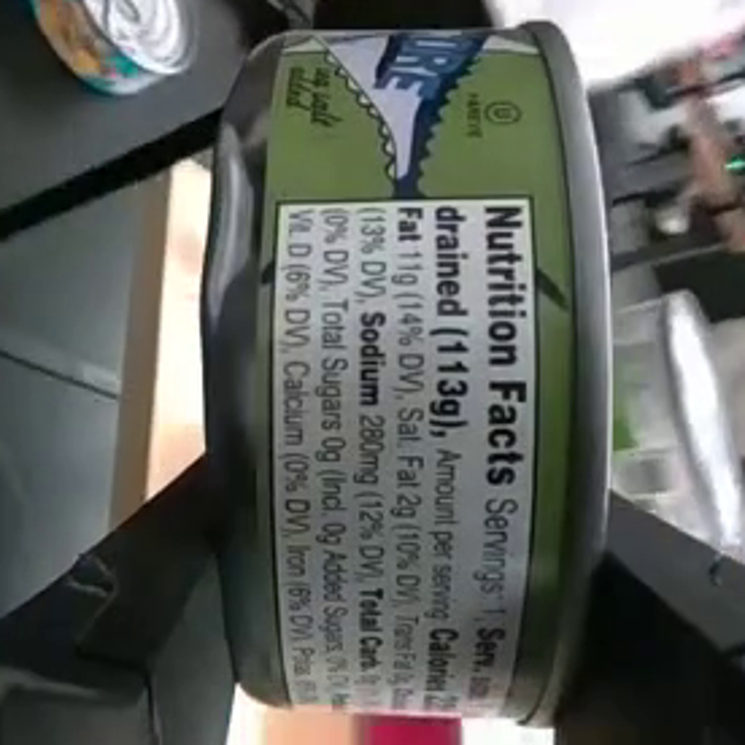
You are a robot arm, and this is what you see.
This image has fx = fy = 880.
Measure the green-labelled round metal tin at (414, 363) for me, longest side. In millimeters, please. 67 millimeters.
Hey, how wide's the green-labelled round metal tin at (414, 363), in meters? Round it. 0.03 meters.
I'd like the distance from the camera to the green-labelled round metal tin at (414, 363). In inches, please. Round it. 3 inches.
